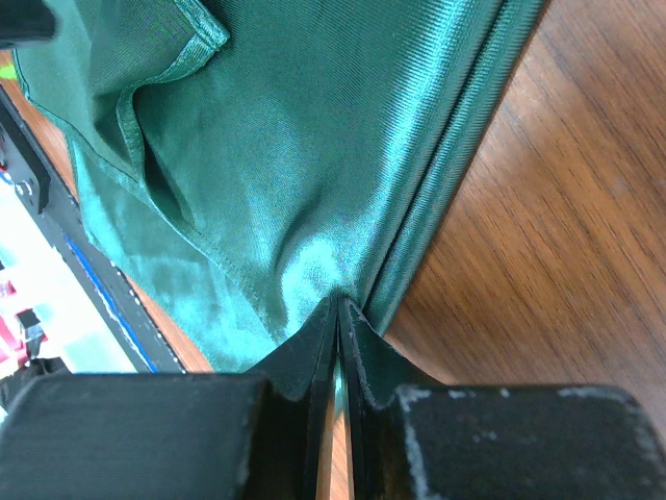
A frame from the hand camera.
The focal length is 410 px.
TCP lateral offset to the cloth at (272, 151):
23 mm to the left
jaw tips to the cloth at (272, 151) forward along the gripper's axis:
36 mm
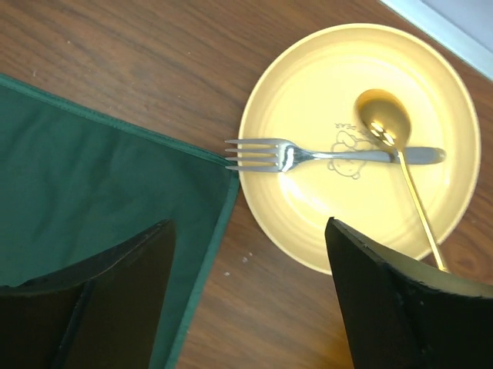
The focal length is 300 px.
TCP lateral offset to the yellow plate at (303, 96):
43 mm to the right
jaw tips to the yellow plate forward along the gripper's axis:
136 mm
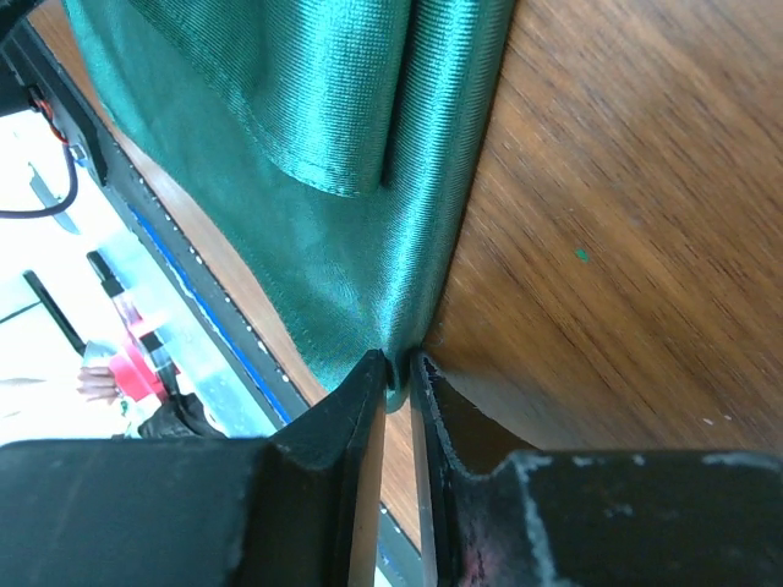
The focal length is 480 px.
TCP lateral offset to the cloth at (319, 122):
15 mm to the left
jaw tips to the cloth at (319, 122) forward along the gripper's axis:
9 mm
